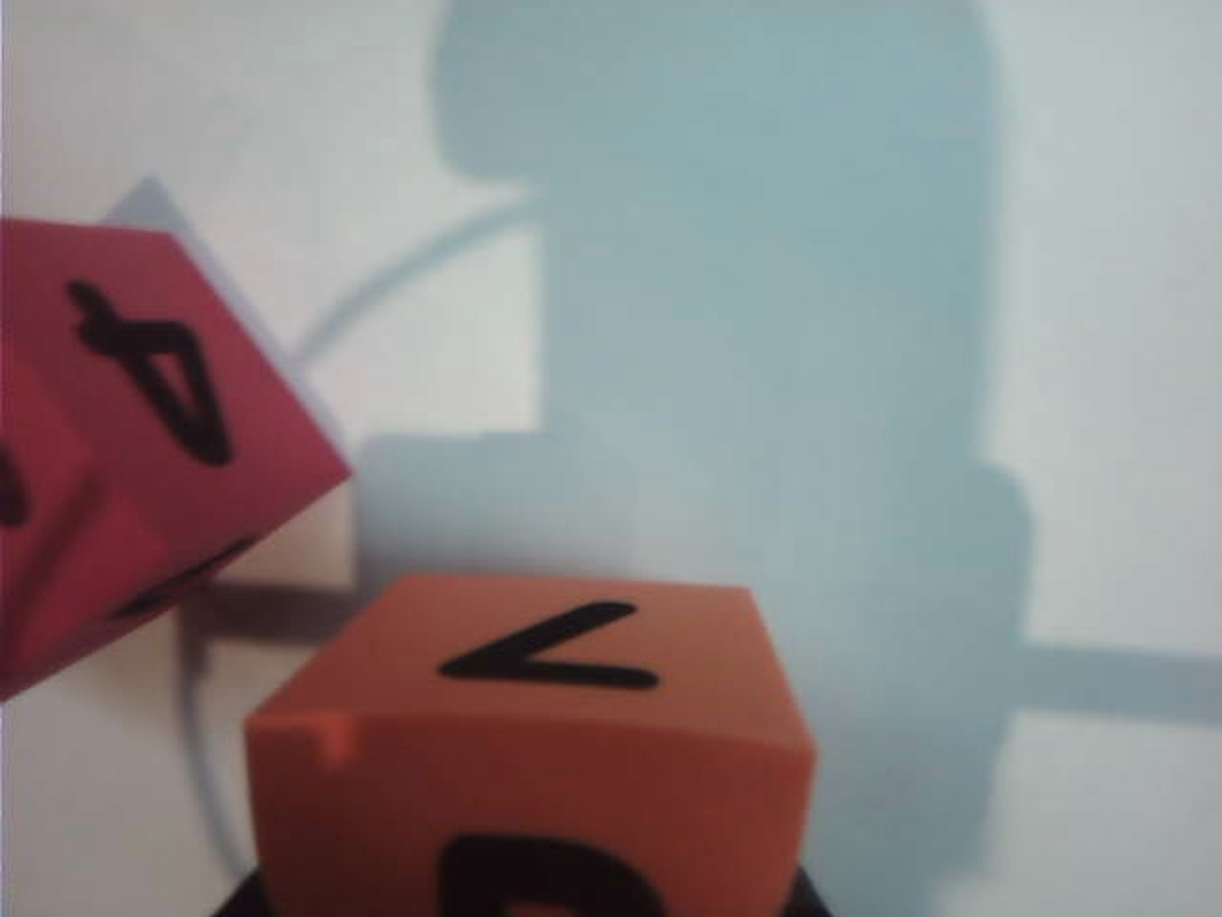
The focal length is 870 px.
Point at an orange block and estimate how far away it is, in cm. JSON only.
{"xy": [587, 746], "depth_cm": 7.5}
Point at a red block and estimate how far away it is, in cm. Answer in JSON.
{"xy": [159, 444], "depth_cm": 11.4}
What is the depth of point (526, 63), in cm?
13.7
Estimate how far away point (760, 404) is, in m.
0.141
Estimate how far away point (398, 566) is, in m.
0.156
